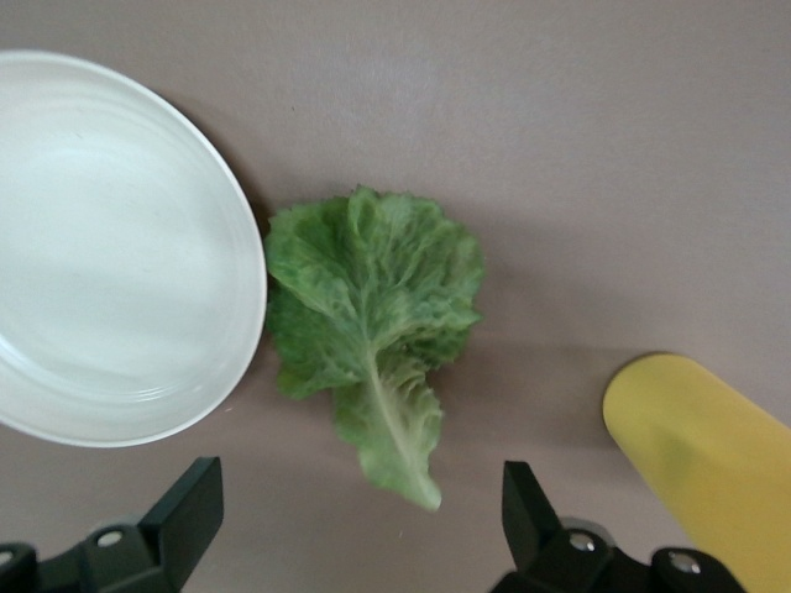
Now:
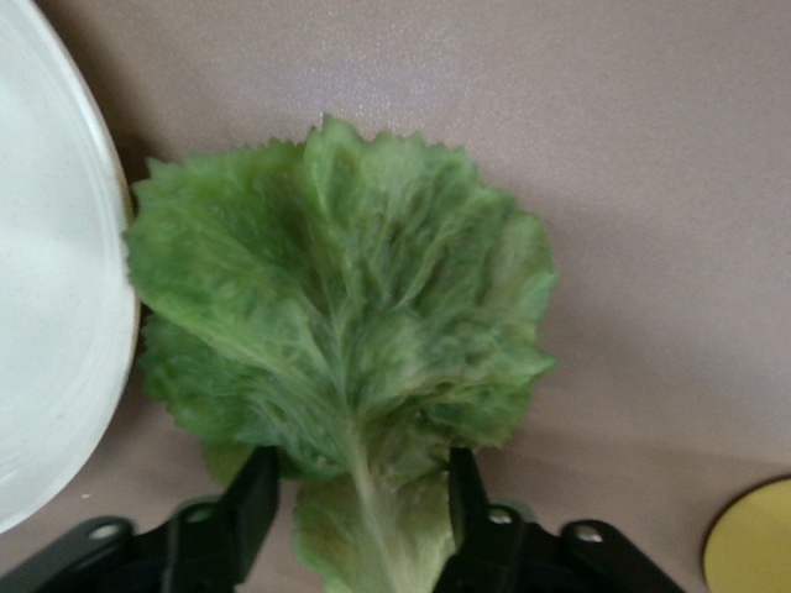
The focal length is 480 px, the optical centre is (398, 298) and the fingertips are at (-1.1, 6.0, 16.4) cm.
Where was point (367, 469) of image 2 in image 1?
[378, 376]
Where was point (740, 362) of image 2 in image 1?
[608, 293]
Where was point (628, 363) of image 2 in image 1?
[542, 299]
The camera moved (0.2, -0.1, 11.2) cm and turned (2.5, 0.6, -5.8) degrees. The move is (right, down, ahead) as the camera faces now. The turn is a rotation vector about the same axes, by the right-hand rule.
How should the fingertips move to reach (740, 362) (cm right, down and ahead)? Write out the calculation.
Match in image 1: (608, 293)
Lens distortion: small
Without the rotation = (608, 293) rotated by (-2.5, -0.6, 5.8) degrees = (601, 335)
Disparity in x = 601 - 740 = -139 px
Pixels from centre = 601 - 398 = 203 px
Depth = (focal length * move right - pixels from centre * move ahead) / disparity = (480 * 0.2 - 203 * 11.2) / (-139) = (96 - 2273.6) / (-139) = -2177.6 / (-139) = 15.7 cm
Right of the camera ~ 11.4 cm
Down from the camera ~ 2.1 cm
Offset = (right, down, depth) - fingertips = (11.4, 2.1, 15.7) - (-1.1, 6.0, 16.4) = (12.5, -3.9, -0.7) cm
Between the fingers? no
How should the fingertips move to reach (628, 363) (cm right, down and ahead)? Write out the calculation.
Match in image 1: (542, 299)
Lens distortion: small
Without the rotation = (542, 299) rotated by (-2.5, -0.6, 5.8) degrees = (535, 334)
Disparity in x = 535 - 628 = -93 px
Pixels from centre = 535 - 398 = 137 px
Depth = (focal length * move right - pixels from centre * move ahead) / disparity = (480 * 0.2 - 137 * 11.2) / (-93) = (96 - 1534.4) / (-93) = -1438.4 / (-93) = 15.5 cm
Right of the camera = (x - centre x) * depth / focal length = (628 - 398) * 15.5 / 480 = 7.4 cm
Down from the camera = (y - centre y) * depth / focal length = (363 - 298) * 15.5 / 480 = 2.1 cm
Offset = (right, down, depth) - fingertips = (7.4, 2.1, 15.5) - (-1.1, 6.0, 16.4) = (8.5, -3.9, -0.9) cm
Between the fingers? no
